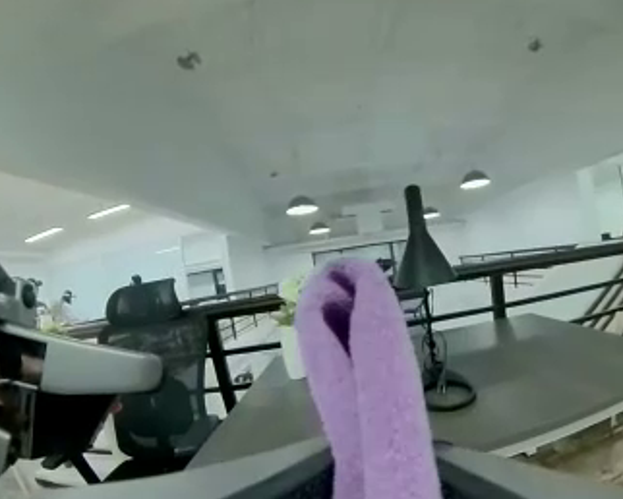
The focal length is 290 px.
- Between point [169, 453] and point [413, 146], what's closest to the camera?
(A) point [169, 453]
(B) point [413, 146]
- (A)
- If you measured from the camera, would point [165, 422] or point [554, 163] be closer?
(A) point [165, 422]
(B) point [554, 163]
- (A)
- Determine the distance from point [484, 142] to point [192, 374].
(A) 1180.0 centimeters
(B) 587.9 centimeters
(C) 4753.1 centimeters
(D) 2368.3 centimeters
- (B)
- Where along the depth axis is point [484, 142], counting from the camera?
(A) 483.2 centimeters
(B) 2263.0 centimeters
(C) 1045.7 centimeters
- (A)
- I need to know: is point [192, 374] over 60 centimeters from the camera?
(A) No
(B) Yes
- (B)
